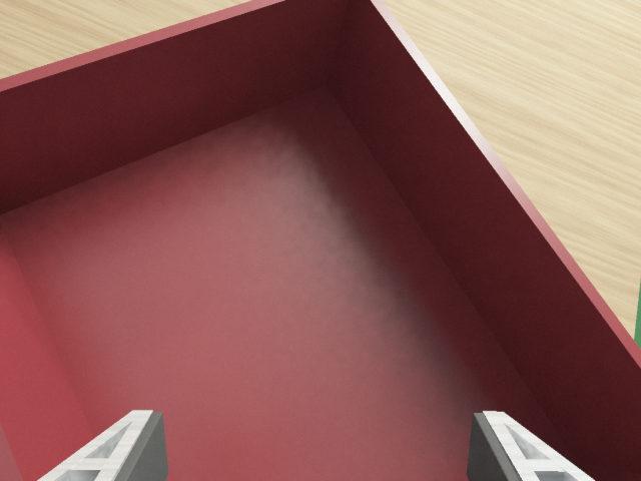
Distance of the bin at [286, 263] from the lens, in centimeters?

Looks like 24.6 cm.

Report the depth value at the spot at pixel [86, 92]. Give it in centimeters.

19.1 cm or so.

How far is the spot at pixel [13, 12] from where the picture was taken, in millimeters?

It's about 274 mm away.

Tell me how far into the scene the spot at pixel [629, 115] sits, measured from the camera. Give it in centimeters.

The spot at pixel [629, 115] sits about 32.6 cm away.

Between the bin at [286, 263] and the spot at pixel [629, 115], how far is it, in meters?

Estimated: 0.269 m.

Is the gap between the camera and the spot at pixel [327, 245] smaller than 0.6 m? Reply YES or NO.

YES

